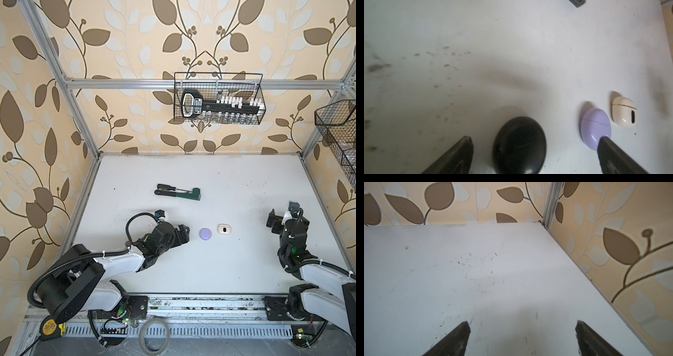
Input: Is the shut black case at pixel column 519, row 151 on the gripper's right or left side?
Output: left
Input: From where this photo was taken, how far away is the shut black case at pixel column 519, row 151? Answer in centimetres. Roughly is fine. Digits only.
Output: 10
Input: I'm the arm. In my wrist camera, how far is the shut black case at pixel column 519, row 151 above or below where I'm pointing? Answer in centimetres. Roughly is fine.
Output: down by 1
